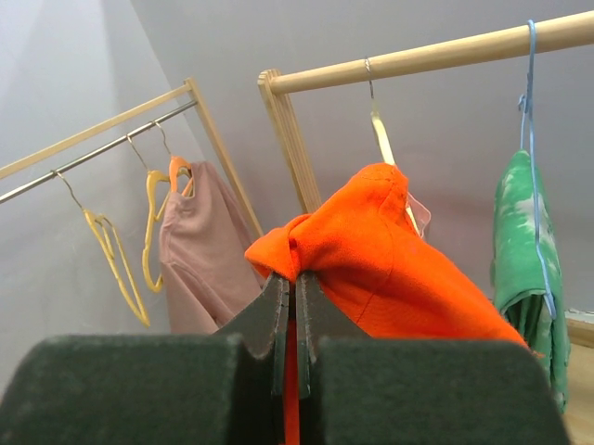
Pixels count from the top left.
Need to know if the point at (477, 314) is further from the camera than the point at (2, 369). no
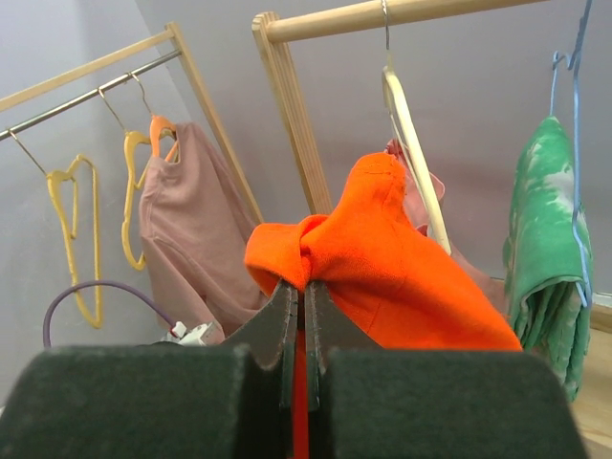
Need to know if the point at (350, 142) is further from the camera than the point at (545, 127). yes
